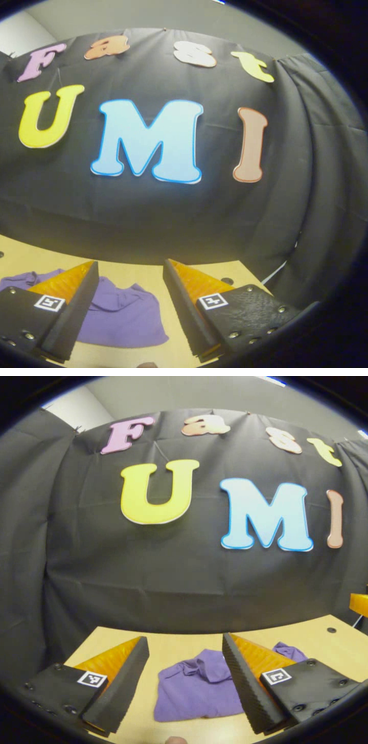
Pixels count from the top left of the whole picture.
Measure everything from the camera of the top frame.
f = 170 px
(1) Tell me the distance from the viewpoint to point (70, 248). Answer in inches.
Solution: 17.3
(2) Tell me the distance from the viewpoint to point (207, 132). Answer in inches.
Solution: 20.6
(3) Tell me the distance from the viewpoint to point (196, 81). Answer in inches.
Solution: 20.2
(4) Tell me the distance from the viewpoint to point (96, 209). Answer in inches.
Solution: 18.0
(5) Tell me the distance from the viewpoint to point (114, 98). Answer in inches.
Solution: 17.9
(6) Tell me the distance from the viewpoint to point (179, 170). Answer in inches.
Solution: 19.8
